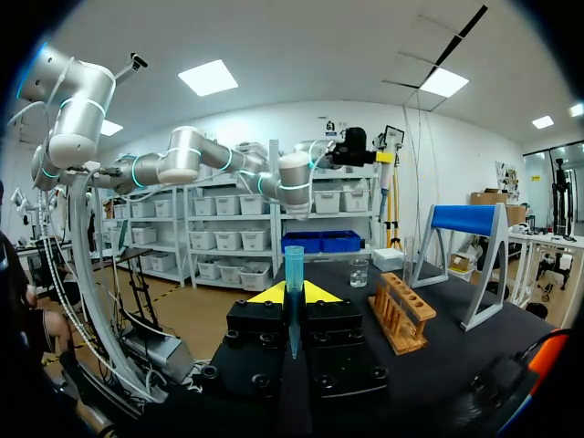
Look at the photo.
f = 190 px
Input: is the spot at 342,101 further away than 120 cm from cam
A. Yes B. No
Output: A.
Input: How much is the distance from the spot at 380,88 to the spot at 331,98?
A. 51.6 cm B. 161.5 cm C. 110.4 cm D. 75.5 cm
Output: D.
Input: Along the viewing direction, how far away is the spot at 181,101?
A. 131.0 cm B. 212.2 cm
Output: B.
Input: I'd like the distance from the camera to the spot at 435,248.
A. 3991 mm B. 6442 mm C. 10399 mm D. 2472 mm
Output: D.
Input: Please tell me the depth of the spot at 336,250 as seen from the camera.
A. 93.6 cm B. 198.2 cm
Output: B.
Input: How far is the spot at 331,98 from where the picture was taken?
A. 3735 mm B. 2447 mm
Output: B.
